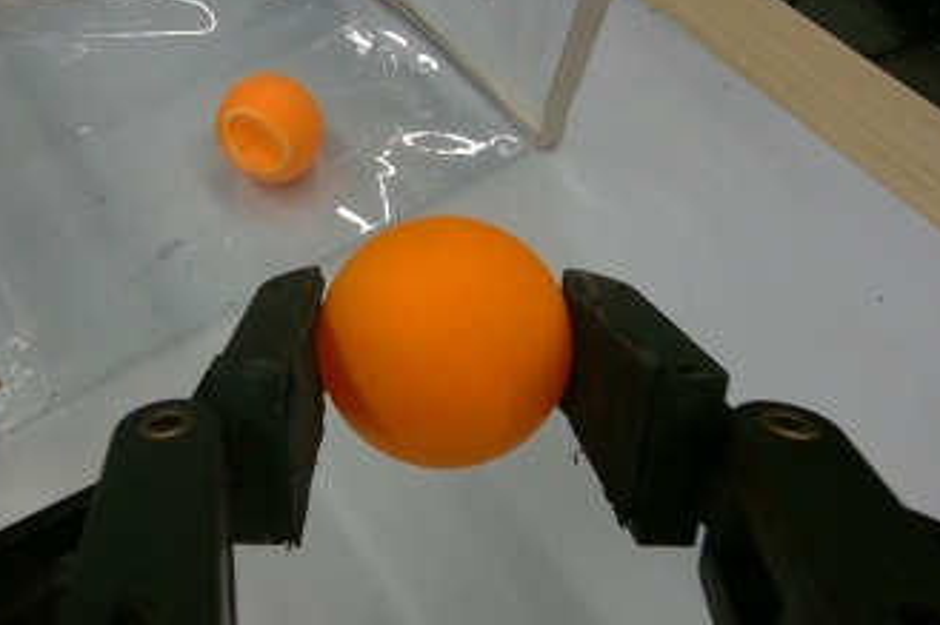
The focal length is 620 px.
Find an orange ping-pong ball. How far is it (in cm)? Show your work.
Location: (272, 118)
Endpoints: (231, 88), (310, 167)
Size in pixels = √((310 − 231)² + (167 − 88)²) = 112 px
Actual size ≈ 3.9 cm
Depth = focal length × actual size ÷ size in pixels = 620 × 3.9 ÷ 112 = 21.6 cm
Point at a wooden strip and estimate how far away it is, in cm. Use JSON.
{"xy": [910, 146], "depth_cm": 30.0}
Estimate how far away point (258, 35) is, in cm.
28.5
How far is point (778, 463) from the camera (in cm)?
6.0
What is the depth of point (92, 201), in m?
0.239
